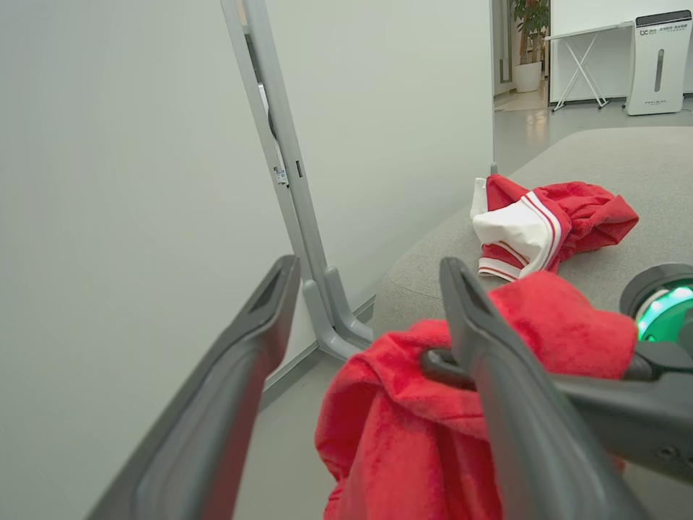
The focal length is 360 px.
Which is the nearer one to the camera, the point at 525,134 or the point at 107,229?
the point at 107,229

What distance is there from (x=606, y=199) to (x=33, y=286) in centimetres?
71.2

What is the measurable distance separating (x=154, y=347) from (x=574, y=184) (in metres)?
0.654

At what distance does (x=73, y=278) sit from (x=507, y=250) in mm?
573

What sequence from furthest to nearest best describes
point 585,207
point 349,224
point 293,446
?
point 349,224 → point 293,446 → point 585,207

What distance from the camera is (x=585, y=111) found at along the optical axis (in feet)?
9.681

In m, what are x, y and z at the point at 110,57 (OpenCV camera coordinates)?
(-0.311, -0.267, 0.458)

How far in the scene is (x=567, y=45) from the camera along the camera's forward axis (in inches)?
112.71

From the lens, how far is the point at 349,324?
2.728 ft

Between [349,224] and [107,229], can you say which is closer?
[107,229]

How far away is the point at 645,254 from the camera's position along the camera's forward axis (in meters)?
0.413

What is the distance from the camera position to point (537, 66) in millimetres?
3882

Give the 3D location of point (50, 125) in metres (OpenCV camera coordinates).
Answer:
(-0.364, -0.166, 0.429)

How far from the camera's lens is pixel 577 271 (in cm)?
42.0

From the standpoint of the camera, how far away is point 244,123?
610mm

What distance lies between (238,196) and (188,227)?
0.335 feet

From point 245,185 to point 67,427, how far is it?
0.447 metres

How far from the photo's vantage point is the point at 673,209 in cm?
48.4

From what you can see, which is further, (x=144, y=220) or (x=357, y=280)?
(x=357, y=280)

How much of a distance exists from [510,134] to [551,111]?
798mm

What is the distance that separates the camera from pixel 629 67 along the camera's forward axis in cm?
260.3

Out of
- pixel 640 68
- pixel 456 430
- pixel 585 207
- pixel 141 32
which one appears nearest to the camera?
pixel 456 430

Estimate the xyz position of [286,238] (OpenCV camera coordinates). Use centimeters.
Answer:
(-11.9, -4.3, 72.1)
